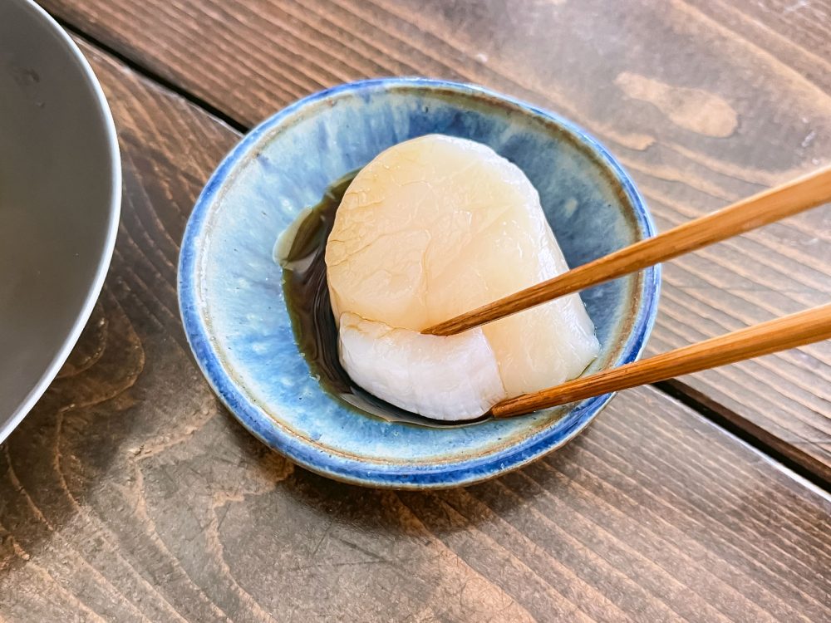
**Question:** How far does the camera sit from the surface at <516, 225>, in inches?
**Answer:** 7.1in

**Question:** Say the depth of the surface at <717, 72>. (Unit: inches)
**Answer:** 9.1in

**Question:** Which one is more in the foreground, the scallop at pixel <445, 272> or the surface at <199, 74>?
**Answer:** The scallop at pixel <445, 272>

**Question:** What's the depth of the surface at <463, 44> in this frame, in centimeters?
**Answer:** 24.0cm

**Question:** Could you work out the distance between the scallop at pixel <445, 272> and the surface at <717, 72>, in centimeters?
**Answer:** 10.2cm

